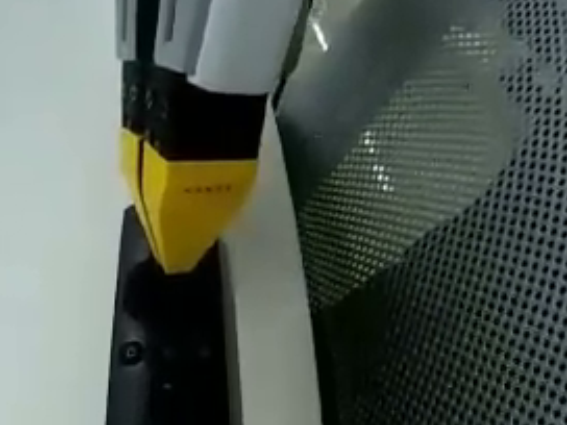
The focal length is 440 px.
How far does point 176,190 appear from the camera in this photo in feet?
0.367

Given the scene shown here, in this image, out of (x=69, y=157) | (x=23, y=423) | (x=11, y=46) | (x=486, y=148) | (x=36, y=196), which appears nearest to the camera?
(x=23, y=423)

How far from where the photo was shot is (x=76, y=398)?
0.124 m

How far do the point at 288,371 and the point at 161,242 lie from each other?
0.208ft

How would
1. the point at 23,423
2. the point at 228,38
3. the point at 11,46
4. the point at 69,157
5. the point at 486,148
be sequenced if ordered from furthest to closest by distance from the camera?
the point at 11,46 > the point at 69,157 > the point at 486,148 > the point at 23,423 > the point at 228,38

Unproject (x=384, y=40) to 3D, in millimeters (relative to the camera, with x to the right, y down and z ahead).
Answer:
(53, -84, 203)

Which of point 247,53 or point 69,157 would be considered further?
point 69,157

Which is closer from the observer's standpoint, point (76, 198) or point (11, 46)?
point (76, 198)

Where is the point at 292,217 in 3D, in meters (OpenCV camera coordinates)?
(0.004, 0.002, 0.198)

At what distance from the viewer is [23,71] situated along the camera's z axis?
258 millimetres

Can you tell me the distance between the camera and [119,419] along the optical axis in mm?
112

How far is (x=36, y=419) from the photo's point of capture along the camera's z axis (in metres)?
0.115

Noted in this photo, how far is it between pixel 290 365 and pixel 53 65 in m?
0.255

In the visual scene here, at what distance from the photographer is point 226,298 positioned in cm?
16.2

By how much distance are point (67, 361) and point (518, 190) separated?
0.168 metres

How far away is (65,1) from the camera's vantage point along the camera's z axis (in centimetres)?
36.1

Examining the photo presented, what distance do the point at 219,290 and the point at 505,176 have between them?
0.112 meters

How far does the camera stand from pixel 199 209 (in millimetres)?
120

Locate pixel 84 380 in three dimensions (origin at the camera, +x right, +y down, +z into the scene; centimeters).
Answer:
(-6.5, 5.6, 12.9)

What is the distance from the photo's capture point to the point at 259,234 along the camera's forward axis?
0.187 m

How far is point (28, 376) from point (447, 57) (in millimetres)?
209

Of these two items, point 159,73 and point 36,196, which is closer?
point 159,73

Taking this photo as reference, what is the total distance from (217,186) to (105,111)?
0.499 feet
